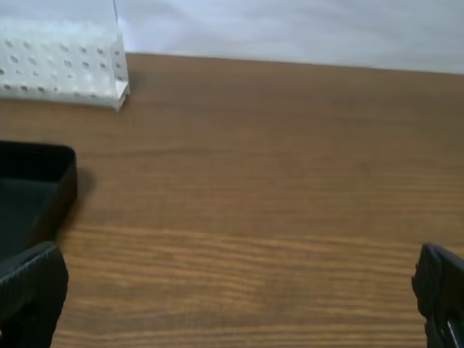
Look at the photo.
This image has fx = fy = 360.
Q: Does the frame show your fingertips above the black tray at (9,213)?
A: no
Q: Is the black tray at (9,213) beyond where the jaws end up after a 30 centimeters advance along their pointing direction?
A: no
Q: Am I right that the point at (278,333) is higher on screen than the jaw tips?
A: no
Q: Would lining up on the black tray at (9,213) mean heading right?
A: no
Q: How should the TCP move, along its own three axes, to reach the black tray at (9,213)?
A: 21.0 centimeters left; 12.6 centimeters down; 18.2 centimeters forward
